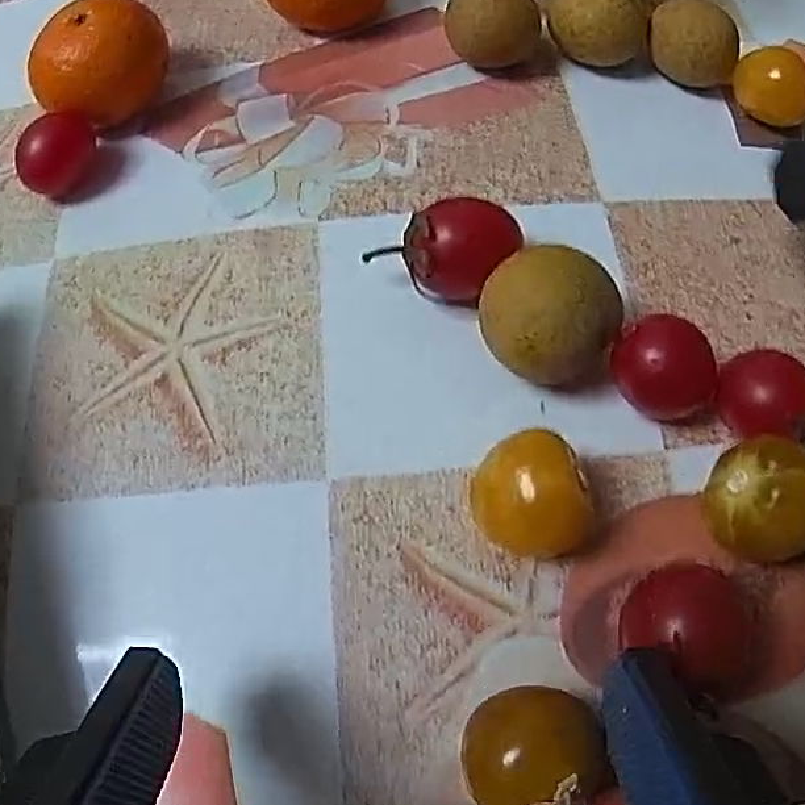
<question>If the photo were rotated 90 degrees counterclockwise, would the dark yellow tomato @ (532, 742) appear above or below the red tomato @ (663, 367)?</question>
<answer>Below</answer>
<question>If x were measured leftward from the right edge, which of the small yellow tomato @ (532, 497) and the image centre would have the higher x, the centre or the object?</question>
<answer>The centre</answer>
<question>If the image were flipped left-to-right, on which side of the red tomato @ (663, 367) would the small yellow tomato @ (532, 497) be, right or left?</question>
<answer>Right</answer>
